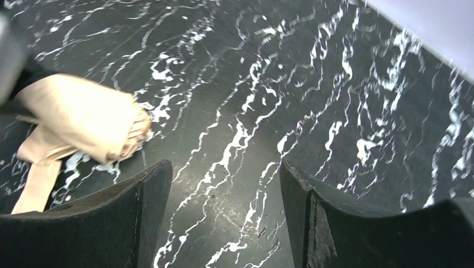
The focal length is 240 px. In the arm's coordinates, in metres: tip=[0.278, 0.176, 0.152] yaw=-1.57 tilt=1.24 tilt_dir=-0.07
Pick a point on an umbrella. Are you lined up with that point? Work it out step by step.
Umbrella: at (84, 120)
Going straight down, the gripper lands at: (202, 193)
Gap right in the picture ≈ -0.114 m
Gap up in the picture ≈ 0.053 m
Picture right, in the arm's axes = (cos(yaw), sin(yaw)) = (cos(-1.57), sin(-1.57)) = (0.001, -1.000)
Picture up, in the arm's axes = (-sin(yaw), cos(yaw)) = (1.000, 0.001)
Move = gap right · picture right + gap up · picture up = -0.114 · (0.001, -1.000) + 0.053 · (1.000, 0.001) = (0.053, 0.114) m
Goal = tip + move = (0.278, 0.176) + (0.053, 0.114) = (0.331, 0.290) m
Distance to move = √(0.053² + 0.114²) = 0.126 m
Lined up (within 0.02 m)? 0.126 ≥ 0.02, so no
